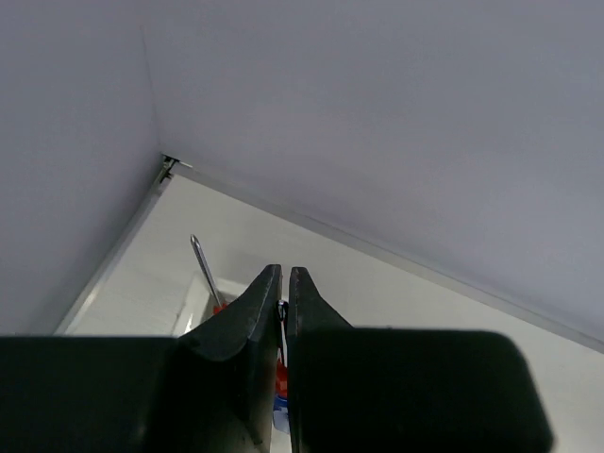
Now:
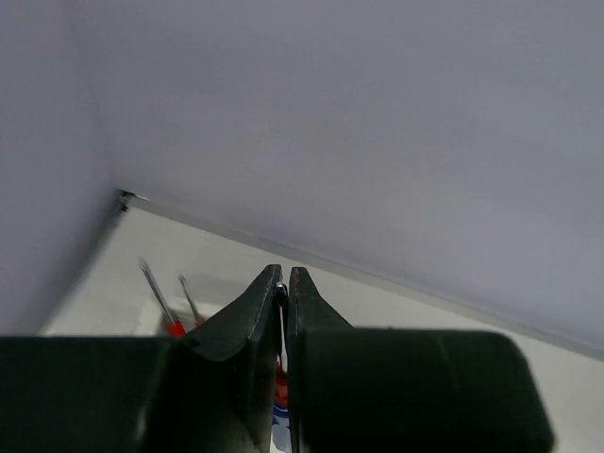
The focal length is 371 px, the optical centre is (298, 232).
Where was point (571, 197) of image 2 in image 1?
out of view
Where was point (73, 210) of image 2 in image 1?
[117, 176]
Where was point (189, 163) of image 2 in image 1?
[242, 131]
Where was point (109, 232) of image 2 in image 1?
[152, 201]
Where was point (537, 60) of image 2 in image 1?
out of view
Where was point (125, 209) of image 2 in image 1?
[168, 176]
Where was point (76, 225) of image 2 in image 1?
[120, 191]
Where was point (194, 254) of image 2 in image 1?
[241, 229]
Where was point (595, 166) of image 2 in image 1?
out of view
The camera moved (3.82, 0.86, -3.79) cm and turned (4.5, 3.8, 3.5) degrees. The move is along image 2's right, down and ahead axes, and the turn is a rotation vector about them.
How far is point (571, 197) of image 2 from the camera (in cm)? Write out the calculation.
Same point in image 1: out of view, so can't triangulate
Estimated depth ≈ 35.9 cm
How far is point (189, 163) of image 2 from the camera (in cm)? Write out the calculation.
Same point in image 1: (242, 131)
Lens distortion: small
Without the rotation = (242, 131) rotated by (-4.5, -3.8, -3.5) degrees = (213, 165)
Shift in x = 213 − 189 = 24 px
Pixels from centre = 213 − 298 = -85 px
Depth = (focal length × move right − pixels from centre × move ahead) ÷ shift = (371 × 3.82 − (-85) × (-3.79)) ÷ 24 = (1417.22 − 322.15) ÷ 24 = 1095.07 ÷ 24 = 45.6 cm
